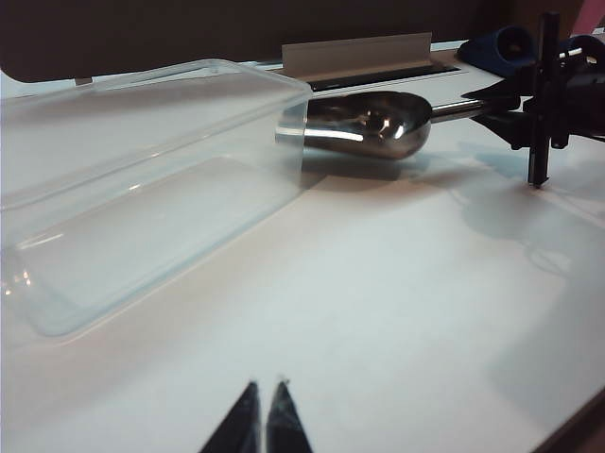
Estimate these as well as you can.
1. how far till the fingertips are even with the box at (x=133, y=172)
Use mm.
179 mm.
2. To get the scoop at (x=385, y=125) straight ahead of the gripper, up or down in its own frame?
Down.
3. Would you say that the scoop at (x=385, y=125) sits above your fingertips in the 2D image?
Yes.
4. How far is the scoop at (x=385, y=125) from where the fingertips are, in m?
0.365 m.
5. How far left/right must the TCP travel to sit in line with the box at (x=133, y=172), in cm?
Left by 10.0 cm.
